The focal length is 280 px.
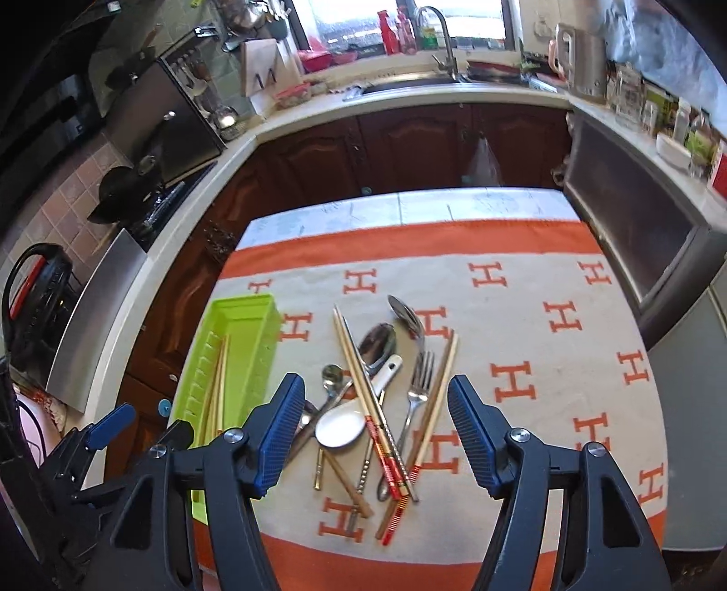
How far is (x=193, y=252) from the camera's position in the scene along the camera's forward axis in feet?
1.756

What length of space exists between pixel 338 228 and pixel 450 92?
605 mm

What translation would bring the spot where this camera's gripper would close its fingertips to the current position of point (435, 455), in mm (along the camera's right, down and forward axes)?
(56, 104, 114)

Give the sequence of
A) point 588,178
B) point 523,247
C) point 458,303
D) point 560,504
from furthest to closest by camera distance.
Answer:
point 588,178 → point 523,247 → point 458,303 → point 560,504

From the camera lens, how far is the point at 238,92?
2.352 ft

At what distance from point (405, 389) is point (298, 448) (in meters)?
0.135

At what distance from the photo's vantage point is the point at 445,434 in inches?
9.98

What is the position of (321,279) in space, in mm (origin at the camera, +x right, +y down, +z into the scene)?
(-81, -49, 407)

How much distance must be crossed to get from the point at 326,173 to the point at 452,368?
85.4cm

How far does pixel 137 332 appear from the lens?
36.1cm

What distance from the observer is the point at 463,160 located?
32.42 inches

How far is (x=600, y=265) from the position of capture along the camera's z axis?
1.039ft

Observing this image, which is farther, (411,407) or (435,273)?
(435,273)

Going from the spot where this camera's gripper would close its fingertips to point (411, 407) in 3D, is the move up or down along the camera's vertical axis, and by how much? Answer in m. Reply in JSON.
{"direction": "down", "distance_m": 0.062}

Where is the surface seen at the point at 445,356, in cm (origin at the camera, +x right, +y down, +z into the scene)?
(7.6, 4.9, 30.0)

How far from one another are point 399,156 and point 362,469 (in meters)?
0.902

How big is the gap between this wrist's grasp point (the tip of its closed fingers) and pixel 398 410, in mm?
165

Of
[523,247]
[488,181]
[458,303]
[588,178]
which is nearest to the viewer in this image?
[458,303]

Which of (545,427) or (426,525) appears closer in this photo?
(426,525)

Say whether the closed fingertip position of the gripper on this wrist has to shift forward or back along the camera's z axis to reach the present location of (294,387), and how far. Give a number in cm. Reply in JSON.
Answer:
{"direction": "back", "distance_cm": 2.1}

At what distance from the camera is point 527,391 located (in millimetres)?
256

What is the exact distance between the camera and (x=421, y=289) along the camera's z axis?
0.358 meters

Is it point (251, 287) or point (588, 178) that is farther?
point (588, 178)

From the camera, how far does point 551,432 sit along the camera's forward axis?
8.86 inches

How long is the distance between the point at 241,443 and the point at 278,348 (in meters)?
0.295

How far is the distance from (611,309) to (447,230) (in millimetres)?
275

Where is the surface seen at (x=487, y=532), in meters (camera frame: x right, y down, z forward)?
(0.104, 0.207, 0.186)
